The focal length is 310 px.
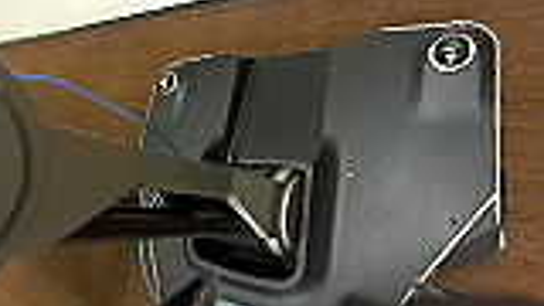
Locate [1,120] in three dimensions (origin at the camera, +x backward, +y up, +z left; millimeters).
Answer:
(-149, 16, 133)

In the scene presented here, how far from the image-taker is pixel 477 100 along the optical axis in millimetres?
403

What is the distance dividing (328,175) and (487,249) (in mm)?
226

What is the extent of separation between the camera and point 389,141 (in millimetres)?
440

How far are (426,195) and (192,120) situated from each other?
440 mm

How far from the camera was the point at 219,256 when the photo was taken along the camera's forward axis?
546 mm

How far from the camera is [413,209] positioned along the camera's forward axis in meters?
0.408

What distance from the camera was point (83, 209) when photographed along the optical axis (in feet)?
0.683

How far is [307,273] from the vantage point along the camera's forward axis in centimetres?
43.1

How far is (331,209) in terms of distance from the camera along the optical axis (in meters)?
0.447

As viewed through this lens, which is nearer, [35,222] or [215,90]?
[35,222]

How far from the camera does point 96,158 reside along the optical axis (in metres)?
0.214

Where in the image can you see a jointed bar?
(178, 192)

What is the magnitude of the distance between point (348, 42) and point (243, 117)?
235 millimetres

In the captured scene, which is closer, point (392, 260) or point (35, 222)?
point (35, 222)

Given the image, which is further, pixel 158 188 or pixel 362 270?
pixel 362 270

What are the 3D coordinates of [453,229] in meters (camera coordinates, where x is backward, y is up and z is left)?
(-0.382, -0.095, -0.225)

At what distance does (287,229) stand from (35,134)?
0.309m
